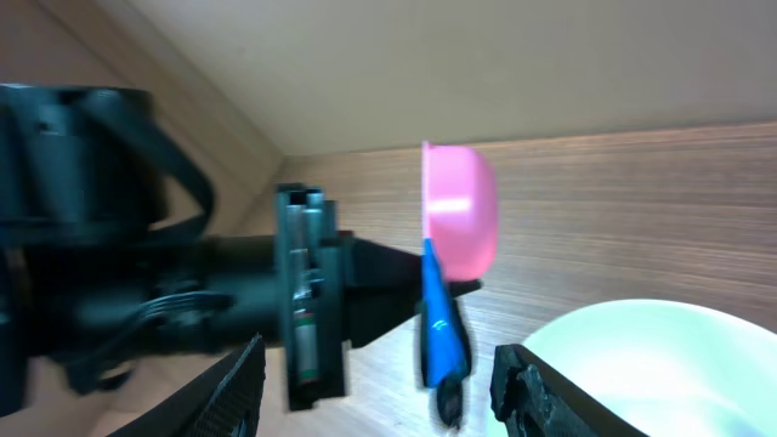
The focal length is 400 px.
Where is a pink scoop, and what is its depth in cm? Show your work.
Pixel: (459, 183)
Opposite edges: (460, 146), (460, 281)
Apparent span = 281 − 146 = 135 px
Actual span ≈ 6.6 cm
Depth = focal length × actual span ÷ apparent span = 400 × 6.6 ÷ 135 = 19.6 cm
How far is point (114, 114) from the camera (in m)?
0.16
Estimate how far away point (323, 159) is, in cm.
80.0
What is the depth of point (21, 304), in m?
0.15
